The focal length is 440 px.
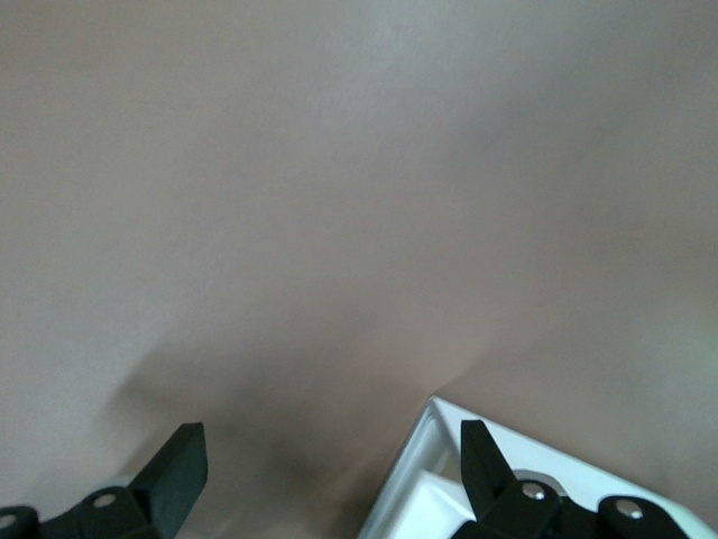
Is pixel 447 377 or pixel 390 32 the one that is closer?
pixel 390 32

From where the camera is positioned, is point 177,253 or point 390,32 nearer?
point 390,32

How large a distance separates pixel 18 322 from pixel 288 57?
391 mm

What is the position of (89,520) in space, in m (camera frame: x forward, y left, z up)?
(0.097, 0.062, -0.056)

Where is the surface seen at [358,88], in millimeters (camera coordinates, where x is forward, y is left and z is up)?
(426, 3, 180)

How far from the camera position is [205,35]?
0.410 meters

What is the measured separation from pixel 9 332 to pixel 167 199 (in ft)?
0.732

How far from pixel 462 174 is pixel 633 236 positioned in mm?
203

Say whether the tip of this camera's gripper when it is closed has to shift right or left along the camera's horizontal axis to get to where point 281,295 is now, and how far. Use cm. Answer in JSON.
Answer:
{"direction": "left", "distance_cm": 7.5}

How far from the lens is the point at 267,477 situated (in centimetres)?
49.9

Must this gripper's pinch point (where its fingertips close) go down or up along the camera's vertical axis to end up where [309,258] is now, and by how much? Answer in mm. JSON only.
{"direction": "up", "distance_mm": 73}

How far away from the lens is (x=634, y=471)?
20.71 inches

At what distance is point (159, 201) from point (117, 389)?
0.693 ft

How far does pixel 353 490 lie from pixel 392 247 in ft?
0.951

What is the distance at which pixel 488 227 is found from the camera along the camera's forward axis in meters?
0.459

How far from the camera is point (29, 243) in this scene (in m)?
0.437

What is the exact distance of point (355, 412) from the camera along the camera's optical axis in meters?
0.490

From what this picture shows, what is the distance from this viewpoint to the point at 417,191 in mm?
448

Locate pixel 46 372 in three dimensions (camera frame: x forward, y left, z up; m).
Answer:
(0.462, 0.339, -0.109)

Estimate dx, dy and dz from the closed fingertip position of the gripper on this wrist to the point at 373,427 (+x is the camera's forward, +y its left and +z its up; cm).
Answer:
(33.1, -2.4, -11.8)

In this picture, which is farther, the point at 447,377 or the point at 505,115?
the point at 447,377

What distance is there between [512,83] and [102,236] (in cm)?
44.2

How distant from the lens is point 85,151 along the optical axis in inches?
16.65

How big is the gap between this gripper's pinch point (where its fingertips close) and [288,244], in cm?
30.7

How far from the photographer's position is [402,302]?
1.540 feet
